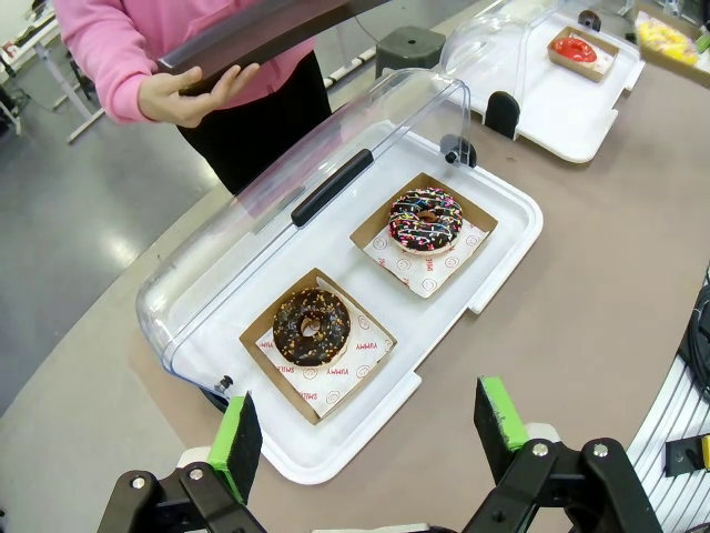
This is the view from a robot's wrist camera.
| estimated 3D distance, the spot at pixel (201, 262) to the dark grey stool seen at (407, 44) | 159.9 cm |
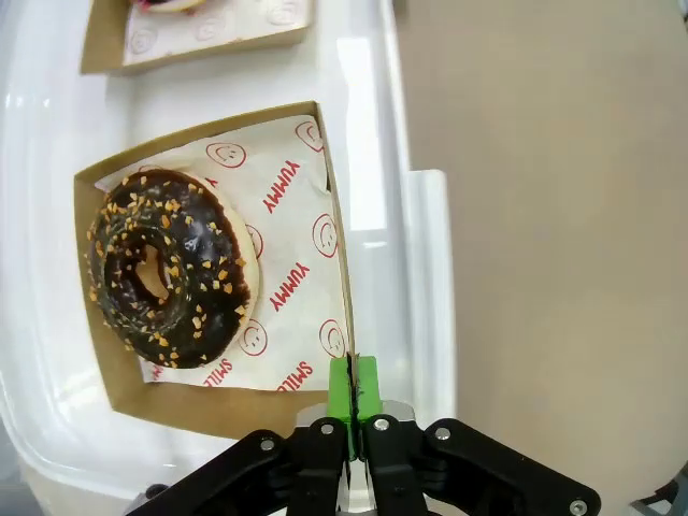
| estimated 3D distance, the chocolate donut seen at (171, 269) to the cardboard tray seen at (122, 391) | 8.5 cm |
